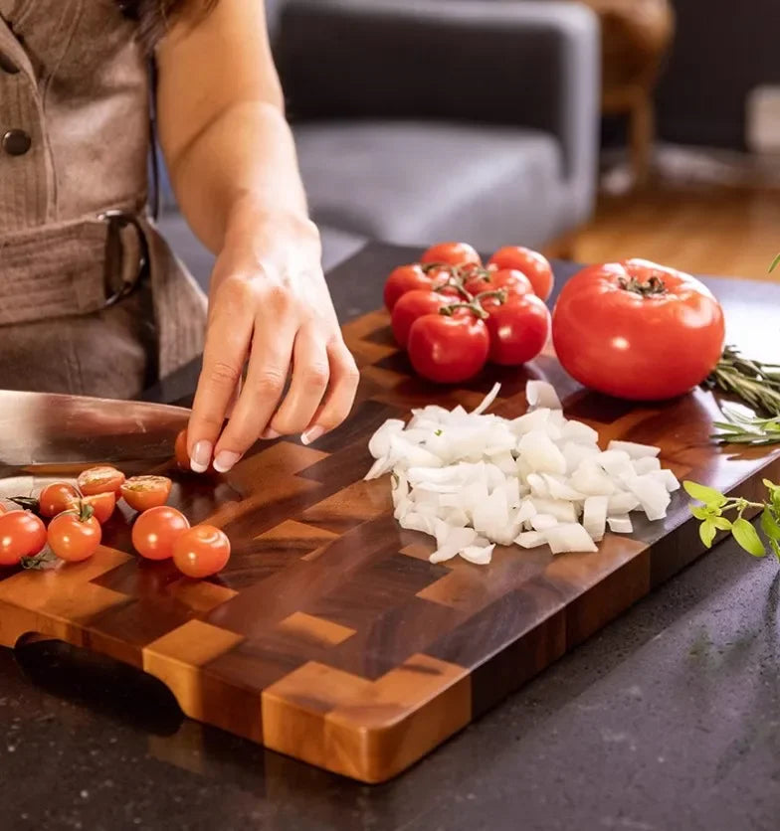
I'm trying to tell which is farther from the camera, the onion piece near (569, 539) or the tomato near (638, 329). The tomato
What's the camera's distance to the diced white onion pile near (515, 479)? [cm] 114.1 cm
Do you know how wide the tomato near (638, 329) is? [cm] 10.2 cm
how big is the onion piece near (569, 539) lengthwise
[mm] 27 mm
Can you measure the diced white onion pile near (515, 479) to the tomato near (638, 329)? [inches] 7.3 in
